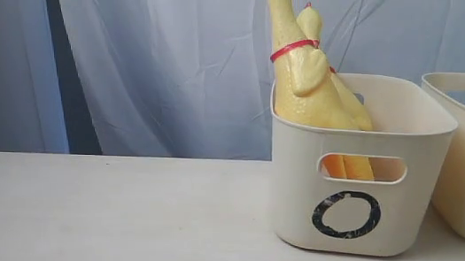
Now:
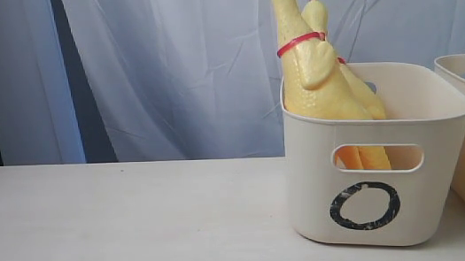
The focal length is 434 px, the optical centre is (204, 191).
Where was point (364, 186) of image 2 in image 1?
[347, 195]
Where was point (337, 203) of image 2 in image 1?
[320, 211]
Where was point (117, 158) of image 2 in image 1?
[102, 151]
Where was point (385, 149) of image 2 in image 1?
[370, 160]
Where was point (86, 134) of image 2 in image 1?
[71, 124]
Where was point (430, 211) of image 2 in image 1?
[409, 224]
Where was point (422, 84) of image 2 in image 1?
[409, 99]
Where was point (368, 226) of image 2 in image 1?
[349, 234]
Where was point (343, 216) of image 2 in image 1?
[324, 223]
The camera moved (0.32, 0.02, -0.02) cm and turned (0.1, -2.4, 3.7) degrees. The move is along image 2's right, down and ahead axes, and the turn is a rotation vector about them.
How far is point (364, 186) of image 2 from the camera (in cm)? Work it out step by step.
Match in image 1: (347, 195)
Lens distortion: small
Corrected for the turn = (347, 195) rotated by (-0.1, 2.4, -3.7) degrees = (367, 186)
Parallax in x = 367 - 364 = 3 px, too small to triangulate
Depth by eye ≈ 42.3 cm
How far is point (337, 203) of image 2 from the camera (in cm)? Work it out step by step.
Match in image 1: (320, 211)
Lens distortion: small
Corrected for the turn = (320, 211) rotated by (-0.1, 2.4, -3.7) degrees = (341, 204)
Parallax in x = 341 - 337 = 4 px, too small to triangulate
Depth by eye ≈ 43.7 cm
